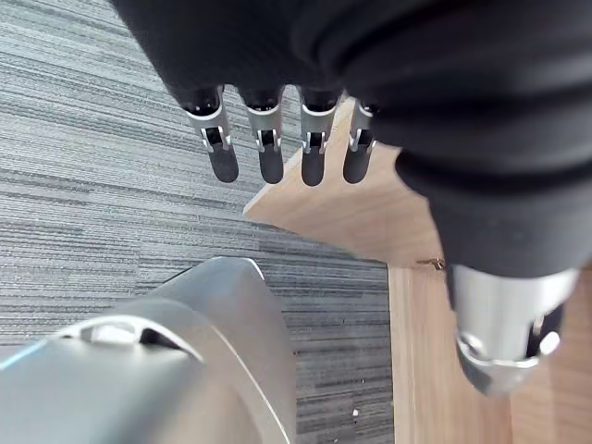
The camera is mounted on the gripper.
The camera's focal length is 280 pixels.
Q1. If I'm looking through this camera, how far away is pixel <42, 140>?
A1. 49.5 cm

Q2. Determine whether pixel <70, 256> is located at a distance greater than 100 cm from the camera. (Y/N)
A2. N

Q3. How much distance separates the camera from pixel <299, 326>?
A3. 63.4 cm

Q4. i need the depth for pixel <247, 364>
A4. 8.8 cm

Q5. Say the depth of pixel <124, 253>.
A5. 51.6 cm

Q6. How far does pixel <117, 399> lie from the point of view of this shot?
A6. 6.1 cm

